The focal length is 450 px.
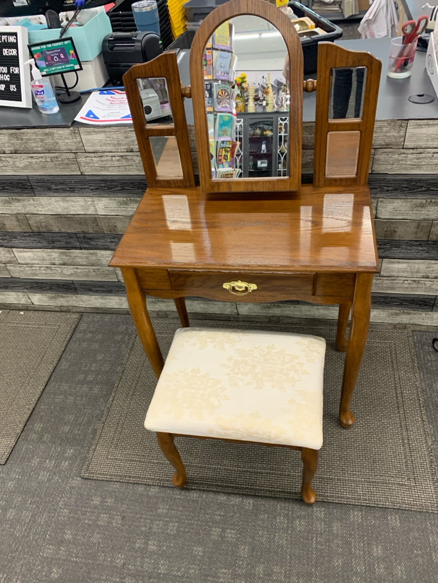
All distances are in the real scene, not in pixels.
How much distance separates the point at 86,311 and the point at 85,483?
0.88 meters

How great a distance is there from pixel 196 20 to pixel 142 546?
6.85 ft

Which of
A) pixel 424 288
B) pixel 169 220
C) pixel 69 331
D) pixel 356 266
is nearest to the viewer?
pixel 356 266

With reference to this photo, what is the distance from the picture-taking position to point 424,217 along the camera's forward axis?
1.56m

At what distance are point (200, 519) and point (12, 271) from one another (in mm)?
1418

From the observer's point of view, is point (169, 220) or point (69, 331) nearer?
point (169, 220)

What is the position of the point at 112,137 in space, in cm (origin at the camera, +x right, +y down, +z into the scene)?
(-36, -53, 156)

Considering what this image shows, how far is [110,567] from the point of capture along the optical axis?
1387 millimetres

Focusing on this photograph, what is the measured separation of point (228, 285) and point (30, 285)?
4.32ft

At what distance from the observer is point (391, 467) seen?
1518mm

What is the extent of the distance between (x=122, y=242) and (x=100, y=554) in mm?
982

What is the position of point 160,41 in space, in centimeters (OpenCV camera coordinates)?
(-22, -92, 169)

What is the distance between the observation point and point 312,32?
1494 mm

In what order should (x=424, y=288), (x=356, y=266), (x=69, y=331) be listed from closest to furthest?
(x=356, y=266) → (x=424, y=288) → (x=69, y=331)

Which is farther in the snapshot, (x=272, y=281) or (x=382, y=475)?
(x=382, y=475)

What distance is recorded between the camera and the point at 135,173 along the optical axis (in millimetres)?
1652

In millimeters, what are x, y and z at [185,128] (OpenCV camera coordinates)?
(-97, -480, 1343)

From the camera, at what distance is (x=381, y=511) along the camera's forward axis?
1.42m

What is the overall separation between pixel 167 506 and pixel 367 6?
4.63m

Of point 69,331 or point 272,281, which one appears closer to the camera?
point 272,281

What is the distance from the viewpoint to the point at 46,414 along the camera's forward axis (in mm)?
1823

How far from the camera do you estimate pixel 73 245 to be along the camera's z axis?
6.44 ft

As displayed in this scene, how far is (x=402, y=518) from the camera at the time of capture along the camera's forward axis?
140cm
